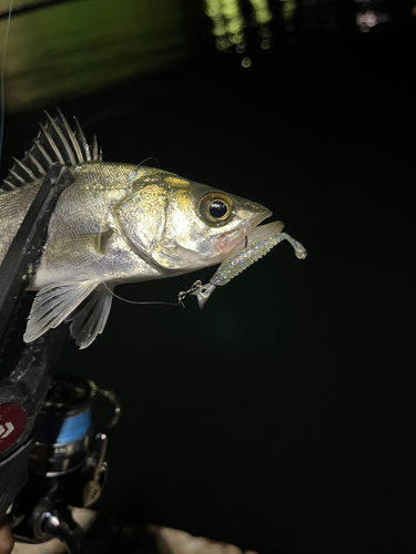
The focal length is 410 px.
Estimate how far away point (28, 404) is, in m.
0.245
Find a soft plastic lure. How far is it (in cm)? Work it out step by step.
Pixel: (246, 258)
Edges: (193, 295), (286, 233)
Span in the image = √((286 - 193)² + (295 - 233)²) = 112 px
Physical span ≈ 6.2 cm
Depth = focal length × physical span / span in the image = 410 × 6.2 / 112 = 22.7 cm
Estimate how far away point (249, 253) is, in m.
0.226
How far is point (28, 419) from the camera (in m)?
0.245
